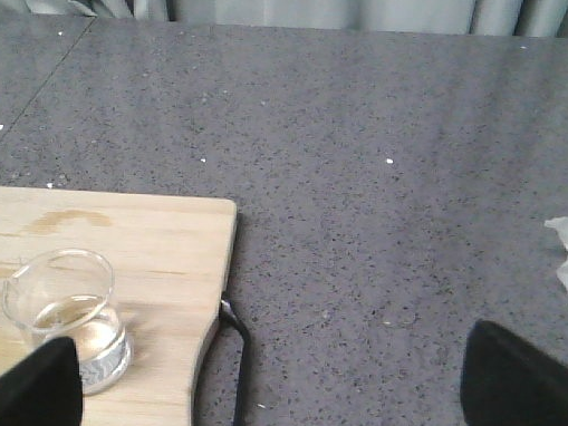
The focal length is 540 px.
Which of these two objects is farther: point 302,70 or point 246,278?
point 302,70

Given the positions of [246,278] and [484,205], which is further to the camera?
[484,205]

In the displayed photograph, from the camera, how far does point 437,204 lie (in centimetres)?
41.3

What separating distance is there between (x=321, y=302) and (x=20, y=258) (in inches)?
7.52

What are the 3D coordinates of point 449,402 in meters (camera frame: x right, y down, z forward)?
(0.088, 0.101, 0.295)

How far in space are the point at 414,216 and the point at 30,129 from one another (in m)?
0.33

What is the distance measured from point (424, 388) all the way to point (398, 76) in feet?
1.13

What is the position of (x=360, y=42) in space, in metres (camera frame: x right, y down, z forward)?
(0.084, -0.186, 0.604)

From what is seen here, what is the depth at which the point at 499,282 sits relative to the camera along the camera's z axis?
0.36 metres

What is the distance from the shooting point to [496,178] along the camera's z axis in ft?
1.43

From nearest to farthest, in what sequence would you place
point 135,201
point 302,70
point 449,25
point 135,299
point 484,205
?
point 135,299 < point 135,201 < point 484,205 < point 302,70 < point 449,25

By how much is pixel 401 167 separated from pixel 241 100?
16.7 cm

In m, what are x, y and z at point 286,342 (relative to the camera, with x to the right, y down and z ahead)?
(0.001, 0.076, 0.320)

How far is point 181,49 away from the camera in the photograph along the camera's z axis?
589 millimetres

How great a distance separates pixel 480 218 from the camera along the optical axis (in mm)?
402

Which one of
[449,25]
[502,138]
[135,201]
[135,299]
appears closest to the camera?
[135,299]

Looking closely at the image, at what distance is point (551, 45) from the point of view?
0.60 metres

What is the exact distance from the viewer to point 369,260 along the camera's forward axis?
0.37 m

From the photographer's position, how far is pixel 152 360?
11.39 inches

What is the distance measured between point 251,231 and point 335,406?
5.57 inches

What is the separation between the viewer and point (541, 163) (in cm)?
45.0

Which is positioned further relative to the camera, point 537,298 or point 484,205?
point 484,205

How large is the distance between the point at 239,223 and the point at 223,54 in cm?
25.9
